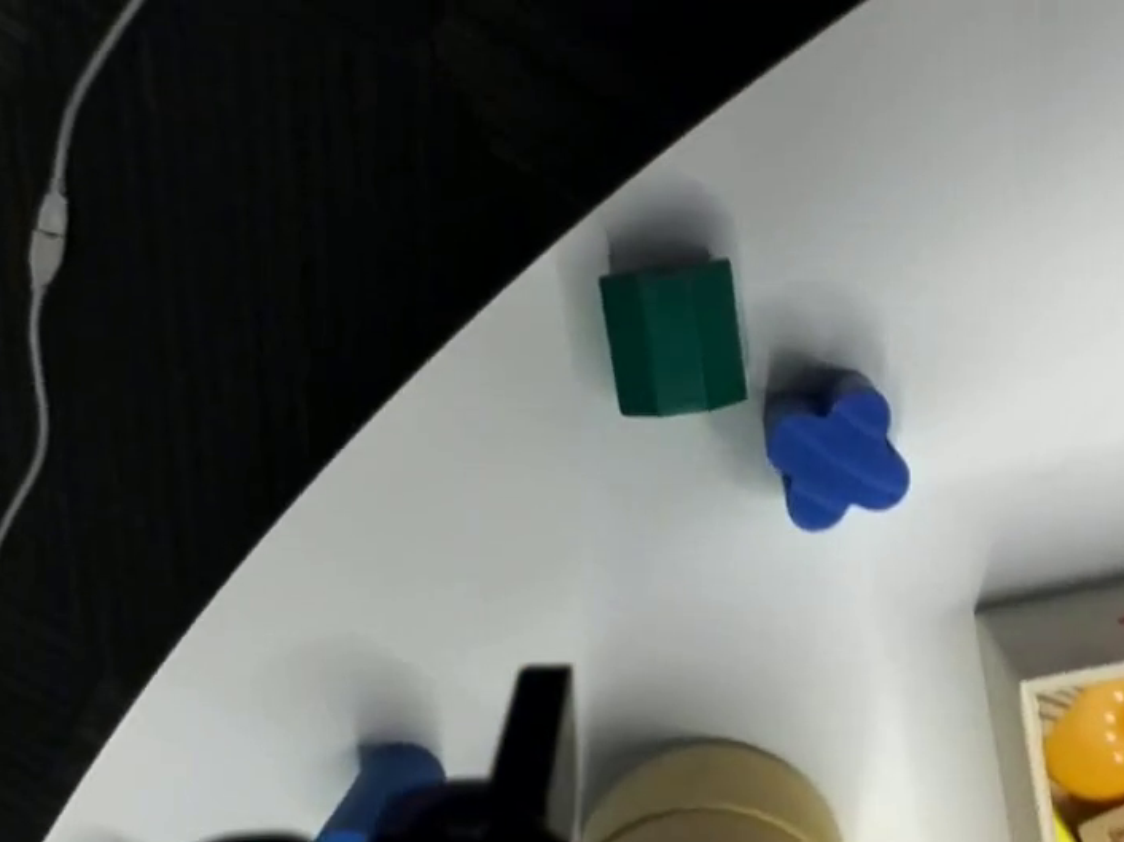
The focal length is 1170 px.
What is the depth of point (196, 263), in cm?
104.5
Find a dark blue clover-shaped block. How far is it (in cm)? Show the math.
Pixel: (838, 463)
Endpoints: (774, 468), (888, 431)
Size in the image = √((888 − 774)² + (468 − 431)²) = 120 px
True size ≈ 3.4 cm
Distance = focal length × true size ÷ size in the image = 1170 × 3.4 ÷ 120 = 33.1 cm
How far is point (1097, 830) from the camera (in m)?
0.39
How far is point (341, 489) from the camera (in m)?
0.38
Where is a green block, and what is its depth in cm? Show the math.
Pixel: (667, 307)
Endpoints: (665, 269), (684, 412)
Size in the image = √((684 − 665)² + (412 − 269)²) = 144 px
True size ≈ 3.9 cm
Distance = focal length × true size ÷ size in the image = 1170 × 3.9 ÷ 144 = 31.7 cm
